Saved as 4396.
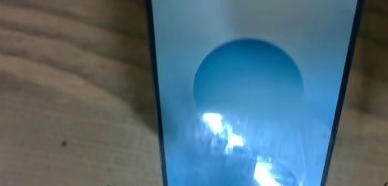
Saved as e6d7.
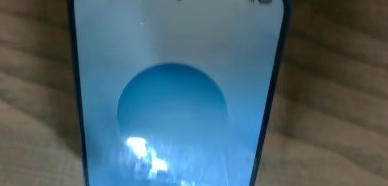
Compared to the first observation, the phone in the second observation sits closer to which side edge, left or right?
left
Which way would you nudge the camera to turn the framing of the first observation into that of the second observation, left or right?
right
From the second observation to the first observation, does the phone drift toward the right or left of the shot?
right
